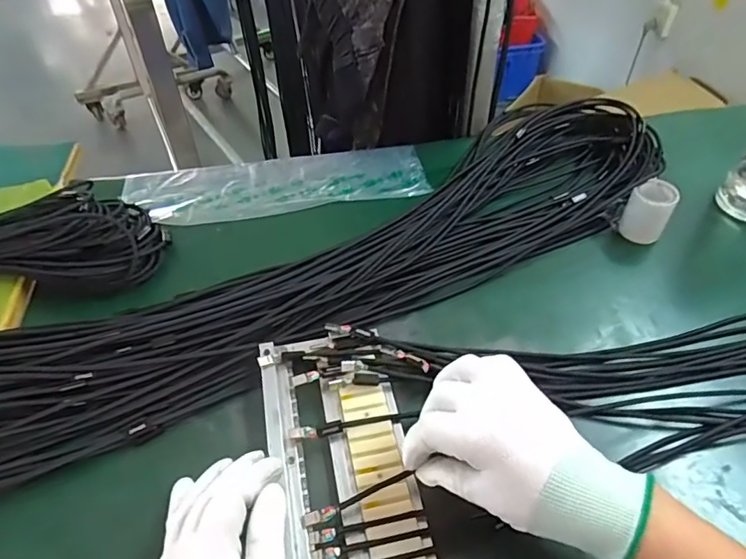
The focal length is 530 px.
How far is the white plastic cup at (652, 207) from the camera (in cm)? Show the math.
Endpoints: (664, 180), (631, 242)
Physical span: about 7.2 cm
Span in pixels = sqrt((664 - 631)^2 + (242 - 180)^2) = 70 px
Distance from the camera = focal length * physical span / span in pixels = 530 * 7.2 / 70 = 54.5 cm
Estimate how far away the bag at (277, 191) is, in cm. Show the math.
Endpoints: (127, 201), (423, 169)
Physical span: about 33.8 cm
Span in pixels = sqrt((423 - 127)^2 + (201 - 169)^2) = 298 px
Distance from the camera = focal length * physical span / span in pixels = 530 * 33.8 / 298 = 60.1 cm
